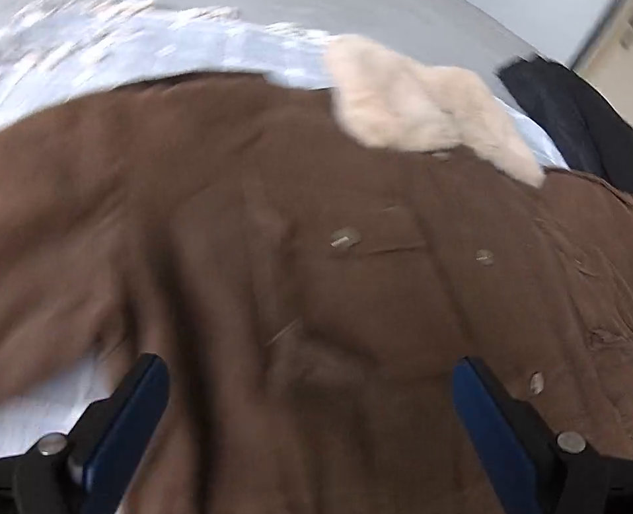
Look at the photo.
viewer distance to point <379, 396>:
8 inches
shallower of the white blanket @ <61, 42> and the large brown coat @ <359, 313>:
the large brown coat
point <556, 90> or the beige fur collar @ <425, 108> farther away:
point <556, 90>
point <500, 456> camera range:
3 inches
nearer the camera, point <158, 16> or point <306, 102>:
point <306, 102>
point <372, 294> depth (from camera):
9 inches
